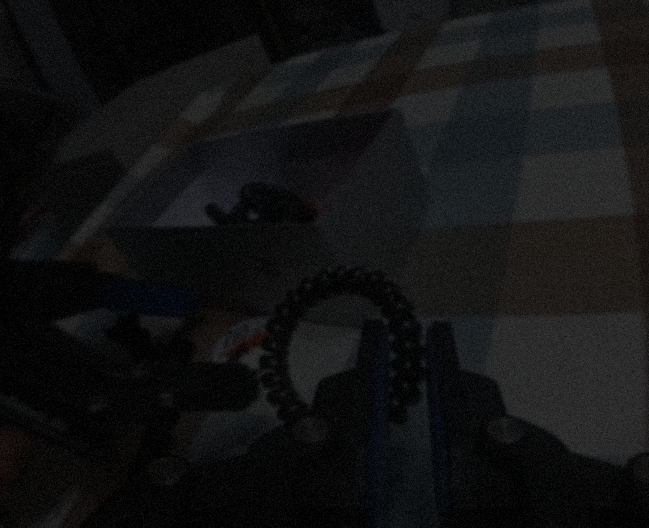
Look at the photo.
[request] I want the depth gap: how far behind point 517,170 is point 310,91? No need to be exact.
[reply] 27 cm
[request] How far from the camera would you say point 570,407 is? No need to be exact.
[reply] 15 cm
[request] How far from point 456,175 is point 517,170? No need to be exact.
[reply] 4 cm
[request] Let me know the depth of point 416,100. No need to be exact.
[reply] 40 cm
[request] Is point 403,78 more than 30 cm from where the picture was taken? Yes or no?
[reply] yes
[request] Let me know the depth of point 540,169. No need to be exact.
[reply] 25 cm
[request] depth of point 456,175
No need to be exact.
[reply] 28 cm
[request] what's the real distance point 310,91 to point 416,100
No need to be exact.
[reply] 18 cm
